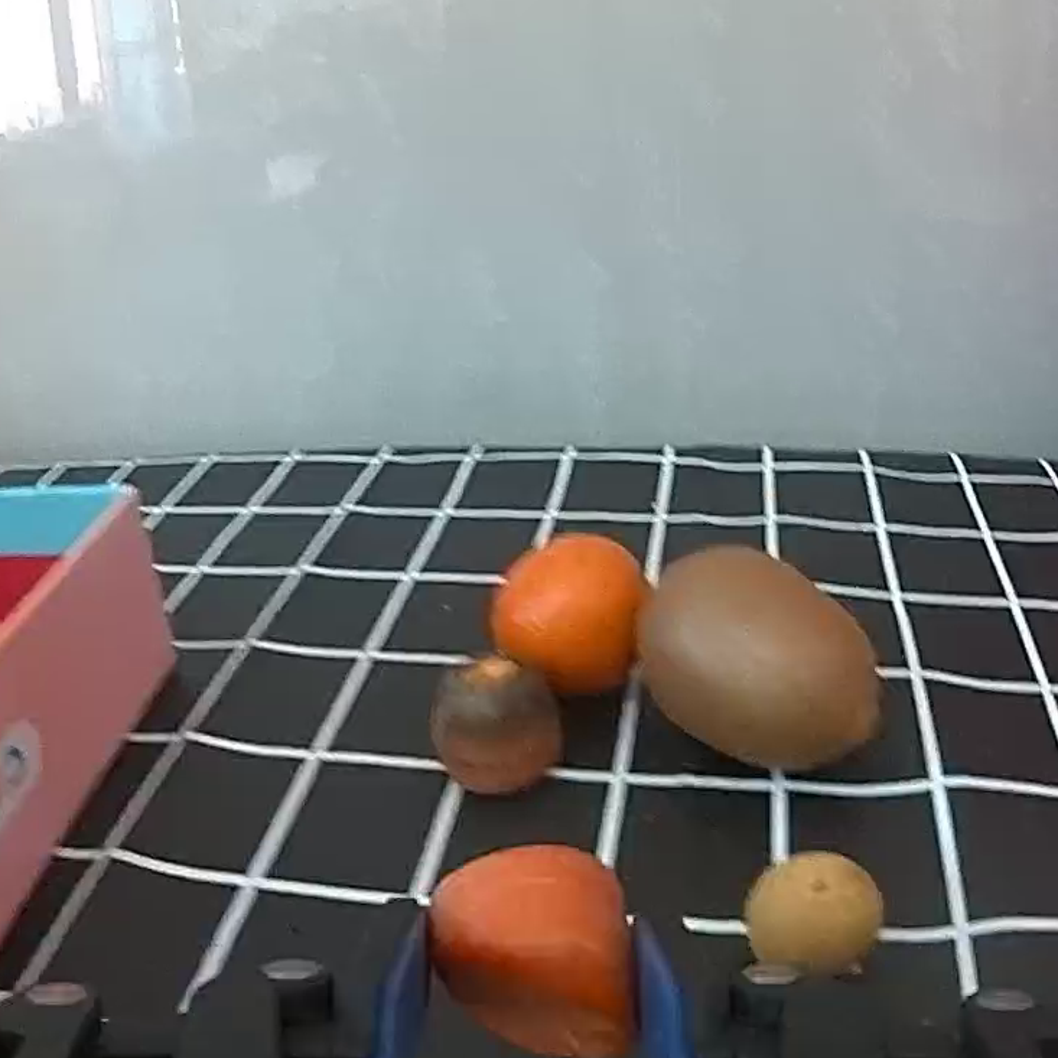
Q: Any idea how wide the small brown fruit at <495, 723> is?
A: Close to 3.1cm.
Q: Depth estimate for the small round fruit at <816, 912>, please.
A: Around 18.9cm.
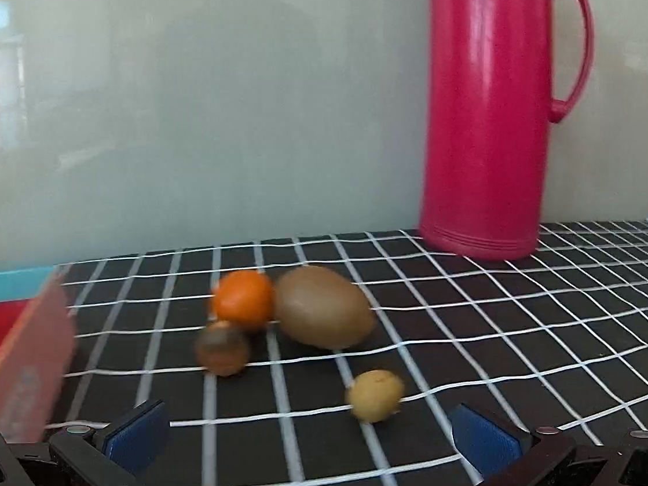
Q: Any idea how wide the fuzzy brown egg-shaped kiwi at <320, 308> is?
A: Close to 6.2cm.
Q: Depth estimate for the fuzzy brown egg-shaped kiwi at <320, 308>, please.
A: Around 24.8cm.
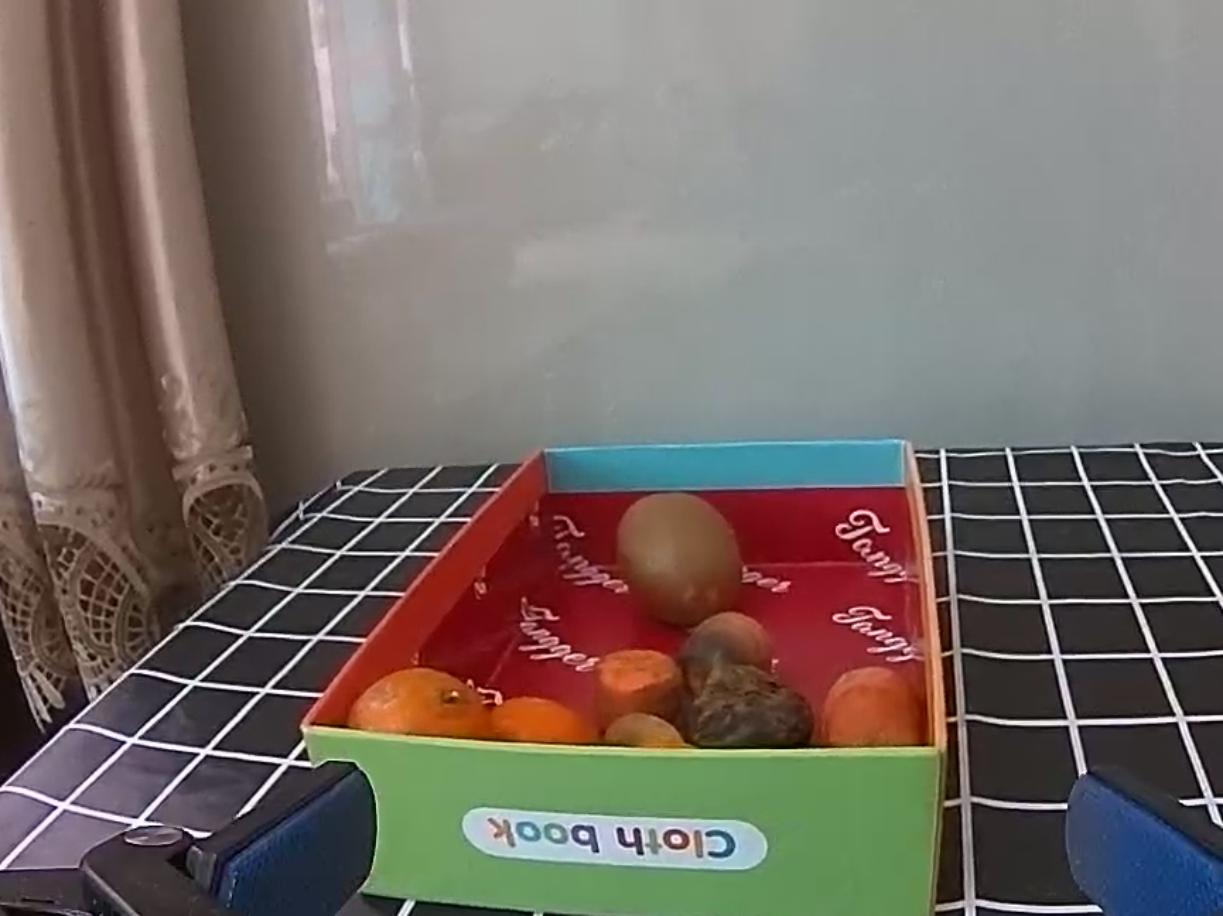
Q: Any idea how wide the kiwi at <673, 546> is?
A: Close to 5.0cm.
Q: Depth estimate for the kiwi at <673, 546>, please.
A: Around 41.5cm.
